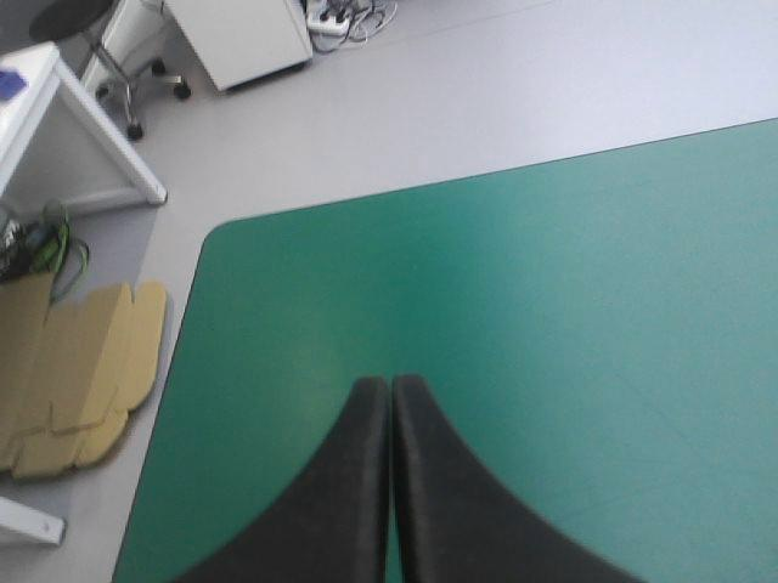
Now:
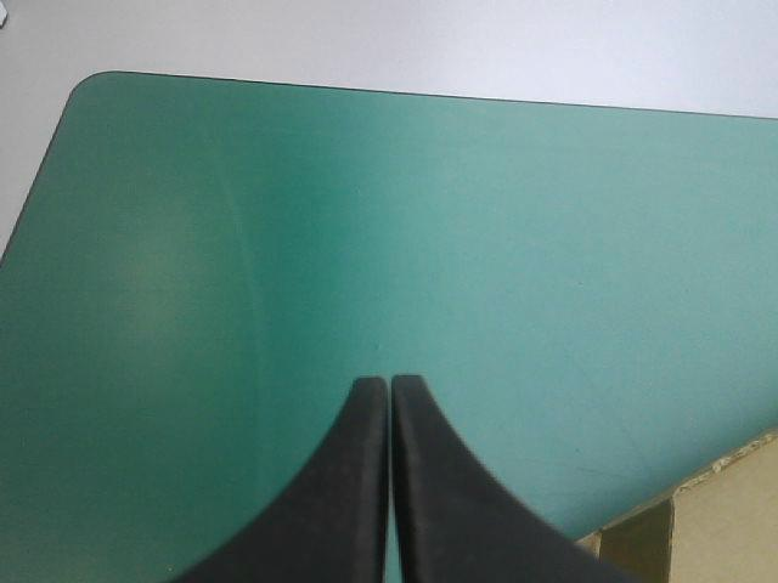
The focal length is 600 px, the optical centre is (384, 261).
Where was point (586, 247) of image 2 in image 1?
[612, 267]
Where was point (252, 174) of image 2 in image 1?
[331, 268]
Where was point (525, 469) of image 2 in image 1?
[577, 462]
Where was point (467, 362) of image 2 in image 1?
[516, 381]
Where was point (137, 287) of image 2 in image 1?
[259, 367]
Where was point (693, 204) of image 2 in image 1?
[710, 209]
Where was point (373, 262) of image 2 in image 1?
[429, 315]
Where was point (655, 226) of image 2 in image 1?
[676, 236]
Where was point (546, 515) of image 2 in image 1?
[600, 499]
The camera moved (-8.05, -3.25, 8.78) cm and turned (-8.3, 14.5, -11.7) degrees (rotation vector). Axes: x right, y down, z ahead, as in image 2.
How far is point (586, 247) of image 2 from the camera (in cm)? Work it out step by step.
Same point in image 1: (612, 267)
Lens distortion: small
With the camera's turn undone = (612, 267) rotated by (8.3, -14.5, 11.7) degrees = (455, 211)
Shift in x = 455 - 586 = -131 px
Pixels from centre = 455 - 384 = 71 px
Depth = (focal length × move right - pixels from centre × move ahead) / shift = (600 × (-8.05) - 71 × 8.78) / (-131) = (-4830 - 623.38) / (-131) = -5453.38 / (-131) = 41.6 cm
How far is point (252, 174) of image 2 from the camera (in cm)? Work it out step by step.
Same point in image 1: (331, 268)
Lens distortion: small
With the camera's turn undone = (331, 268) rotated by (8.3, -14.5, 11.7) degrees = (179, 151)
Shift in x = 179 - 252 = -73 px
Pixels from centre = 179 - 384 = -205 px
Depth = (focal length × move right - pixels from centre × move ahead) / shift = (600 × (-8.05) - (-205) × 8.78) / (-73) = (-4830 - (-1799.9)) / (-73) = -3030.1 / (-73) = 41.5 cm
